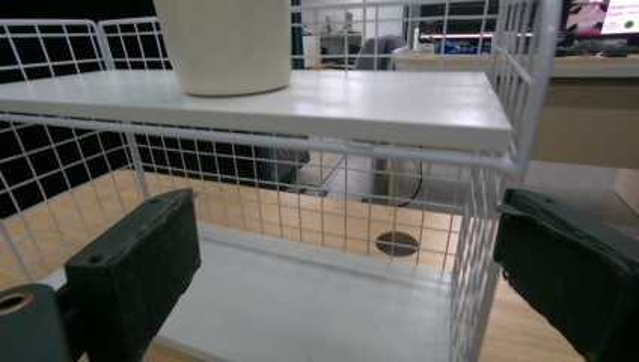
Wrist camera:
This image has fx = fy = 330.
From the tumbler @ (228, 46) to the spot at pixel (609, 67) it is one hundred fifty-two centimetres.
The depth of the tumbler @ (228, 46) is seventeen centimetres.
The camera is separated from the spot at pixel (385, 245) by thirty-nine centimetres.
By my estimate, the spot at pixel (484, 128) is twelve centimetres from the camera.
The camera is separated from the spot at pixel (609, 67) by one hundred seventeen centimetres.
Relative to the camera, the spot at pixel (20, 168) sits at a depth of eighty-one centimetres.
